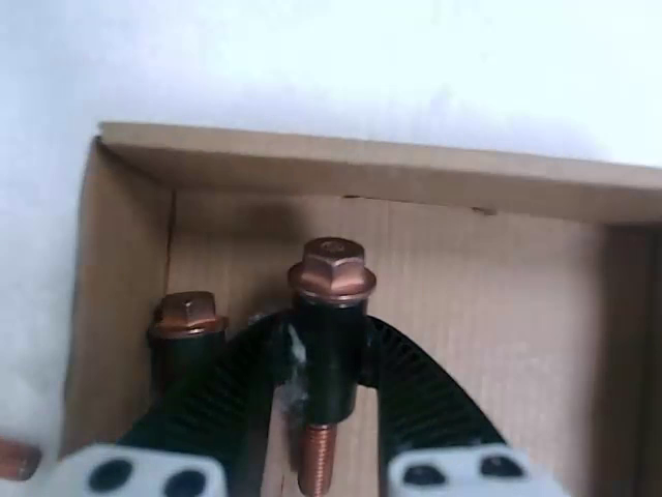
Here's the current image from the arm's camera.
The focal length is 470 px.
Out of point (398,212) and the black sleeve at (328,362), which one is the farther away? Answer: Point (398,212)
I want the one farther from the camera, point (352,82) or the copper bolt at (331,272). Answer: Point (352,82)
Figure out whether the cardboard box at (362,171) or point (474,127) is nearer the camera. Answer: The cardboard box at (362,171)
Which object, point (535,22) or point (212,158), has more distance to the camera? Answer: Point (535,22)
Estimate depth: point (200,340). Use mm. Answer: 124 millimeters
